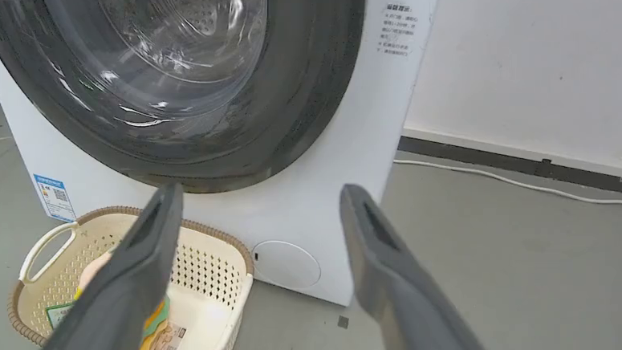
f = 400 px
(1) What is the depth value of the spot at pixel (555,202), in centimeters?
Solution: I'd say 97.9 cm.
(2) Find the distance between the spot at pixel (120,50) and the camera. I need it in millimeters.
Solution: I'd say 516 mm.
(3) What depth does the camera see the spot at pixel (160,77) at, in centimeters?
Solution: 52.5 cm.
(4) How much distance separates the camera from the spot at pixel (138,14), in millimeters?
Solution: It's roughly 485 mm from the lens.
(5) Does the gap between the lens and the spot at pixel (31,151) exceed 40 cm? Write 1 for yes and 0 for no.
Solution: 1
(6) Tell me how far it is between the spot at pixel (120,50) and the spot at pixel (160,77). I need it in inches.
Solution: They're about 2.6 in apart.
